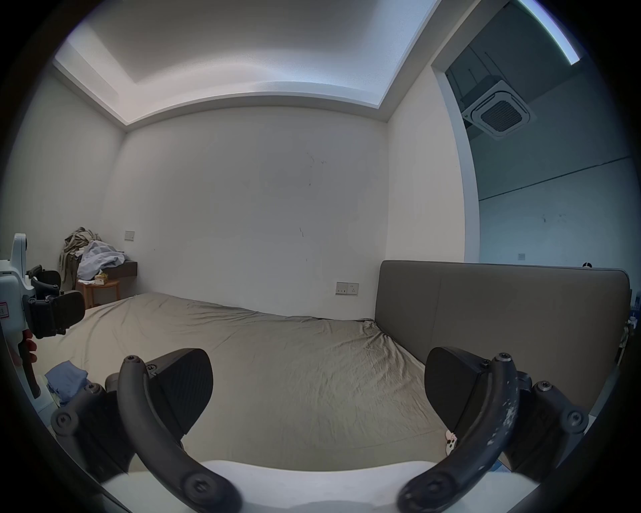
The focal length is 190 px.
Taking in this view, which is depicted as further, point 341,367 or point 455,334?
point 341,367

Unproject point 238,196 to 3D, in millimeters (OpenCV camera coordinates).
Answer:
(-661, -487, 1392)

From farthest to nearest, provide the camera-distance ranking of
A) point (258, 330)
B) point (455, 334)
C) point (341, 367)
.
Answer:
point (258, 330) → point (341, 367) → point (455, 334)

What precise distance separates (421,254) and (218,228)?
1.47 meters

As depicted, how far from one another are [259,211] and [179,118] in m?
1.59

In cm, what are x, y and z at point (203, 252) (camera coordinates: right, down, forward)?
(-96.3, -3.7, 136.3)

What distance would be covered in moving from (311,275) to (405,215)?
817 millimetres

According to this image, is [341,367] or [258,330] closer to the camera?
[341,367]

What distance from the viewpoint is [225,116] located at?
4.503ft

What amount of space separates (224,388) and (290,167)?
1.51m

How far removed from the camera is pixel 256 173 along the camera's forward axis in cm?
140.5

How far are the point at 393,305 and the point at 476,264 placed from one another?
67.3 cm

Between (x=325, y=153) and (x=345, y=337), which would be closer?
(x=345, y=337)

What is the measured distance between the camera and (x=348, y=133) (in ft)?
4.82

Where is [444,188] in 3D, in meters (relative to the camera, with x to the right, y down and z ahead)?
(0.634, -0.352, 0.797)

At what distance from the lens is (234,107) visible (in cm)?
137.6

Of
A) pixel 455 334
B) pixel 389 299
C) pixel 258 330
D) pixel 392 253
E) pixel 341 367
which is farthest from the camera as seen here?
pixel 392 253

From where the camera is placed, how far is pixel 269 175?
4.636 ft

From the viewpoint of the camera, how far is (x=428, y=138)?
894 millimetres

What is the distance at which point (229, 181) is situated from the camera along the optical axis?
4.541ft

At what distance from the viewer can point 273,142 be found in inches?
55.72

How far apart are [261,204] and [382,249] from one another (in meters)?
1.03

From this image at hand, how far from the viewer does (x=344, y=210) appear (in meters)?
1.46
